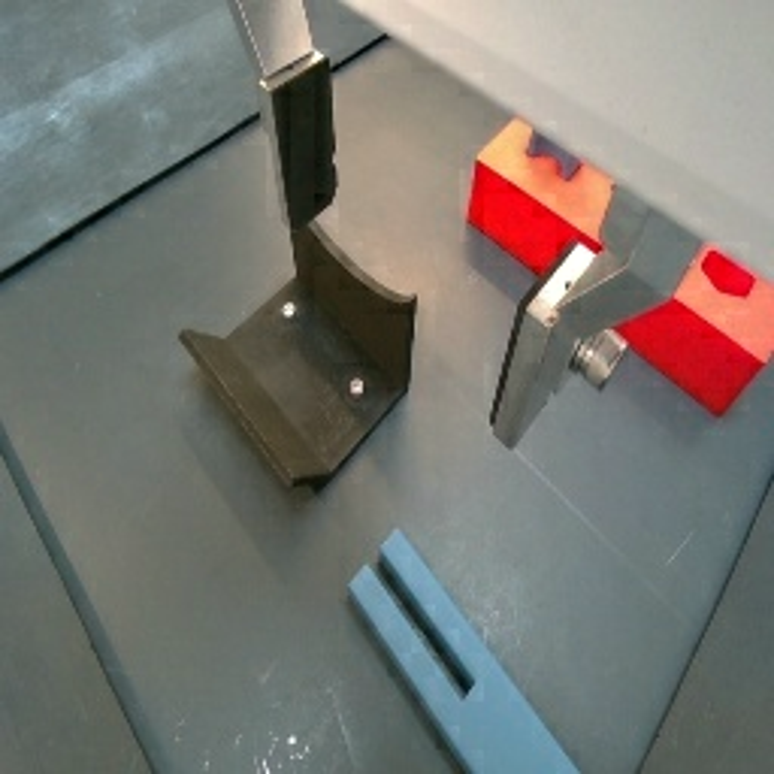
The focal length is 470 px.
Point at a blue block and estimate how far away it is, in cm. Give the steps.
Location: (479, 715)
Endpoints: (422, 698), (488, 650)
Size in the image = √((488 - 422)² + (698 - 650)²) = 82 px
True size ≈ 4.1 cm
Distance = focal length × true size / size in the image = 470 × 4.1 / 82 = 23.5 cm
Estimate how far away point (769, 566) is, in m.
0.271
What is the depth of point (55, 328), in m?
0.367
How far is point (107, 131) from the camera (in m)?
0.418
